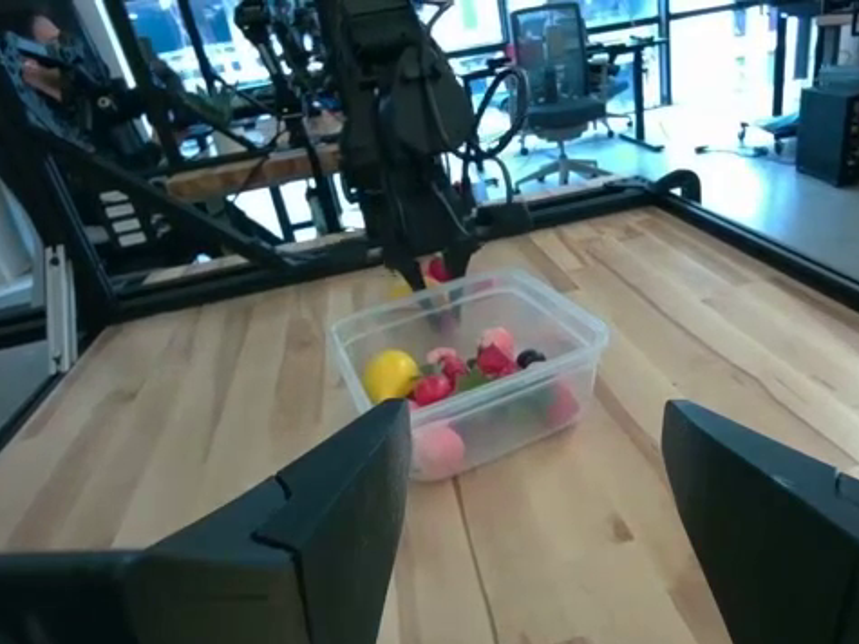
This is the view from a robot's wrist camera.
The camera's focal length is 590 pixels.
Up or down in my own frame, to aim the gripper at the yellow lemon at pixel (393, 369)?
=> Down
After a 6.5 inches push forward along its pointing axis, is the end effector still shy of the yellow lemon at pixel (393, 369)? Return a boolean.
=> True
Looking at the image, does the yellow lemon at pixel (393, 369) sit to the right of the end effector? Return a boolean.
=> False
